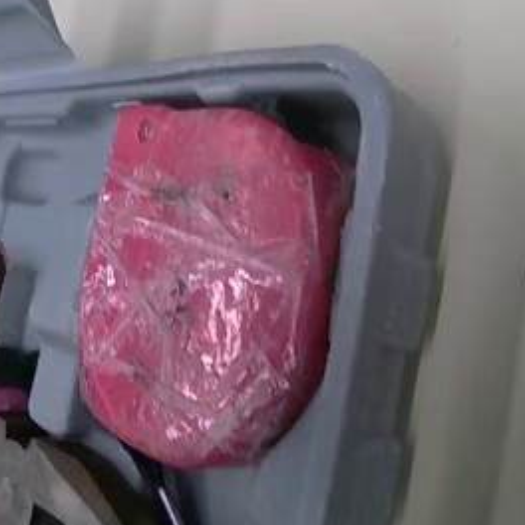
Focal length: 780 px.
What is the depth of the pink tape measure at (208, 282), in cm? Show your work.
Physical size ≈ 5.7 cm
Endpoints: (182, 468), (234, 108)
Size in pixels = √((234 − 182)² + (468 − 108)²) = 364 px
Depth = focal length × physical size / size in pixels = 780 × 5.7 / 364 = 12.2 cm
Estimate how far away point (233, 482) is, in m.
0.13
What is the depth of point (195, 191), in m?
0.13
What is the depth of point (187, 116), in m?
0.14
